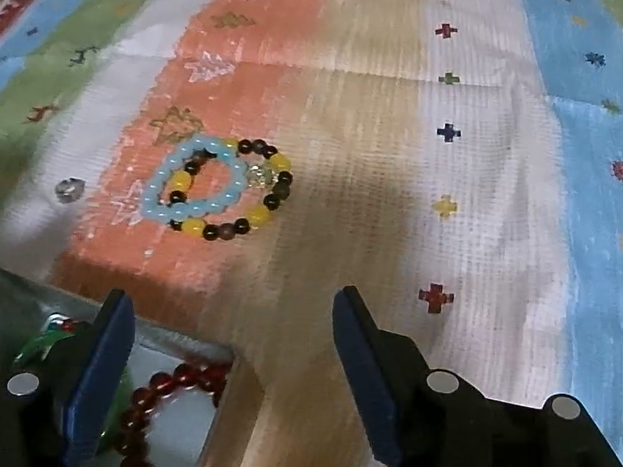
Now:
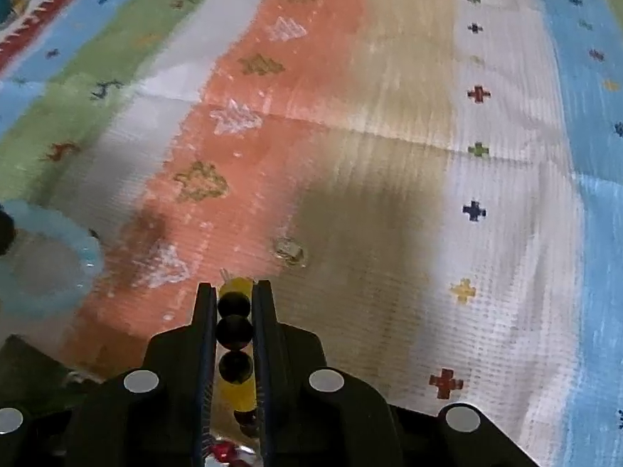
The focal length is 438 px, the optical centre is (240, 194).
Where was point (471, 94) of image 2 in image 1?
[439, 31]
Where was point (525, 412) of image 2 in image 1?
[524, 321]
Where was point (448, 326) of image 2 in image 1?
[432, 240]
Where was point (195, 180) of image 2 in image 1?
[172, 124]
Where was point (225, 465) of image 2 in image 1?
[210, 394]
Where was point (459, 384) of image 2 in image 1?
[450, 297]
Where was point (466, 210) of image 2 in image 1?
[441, 132]
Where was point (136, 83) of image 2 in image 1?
[113, 46]
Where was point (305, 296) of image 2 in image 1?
[285, 219]
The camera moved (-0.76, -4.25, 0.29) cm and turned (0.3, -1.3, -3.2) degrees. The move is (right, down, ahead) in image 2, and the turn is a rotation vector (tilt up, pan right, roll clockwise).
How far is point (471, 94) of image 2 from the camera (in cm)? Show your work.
In image 1: (439, 31)
Lens distortion: too large to triangulate
Depth by eye: about 31.8 cm
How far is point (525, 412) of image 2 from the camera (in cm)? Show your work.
In image 1: (524, 321)
Lens distortion: too large to triangulate
Depth by eye: about 17.9 cm
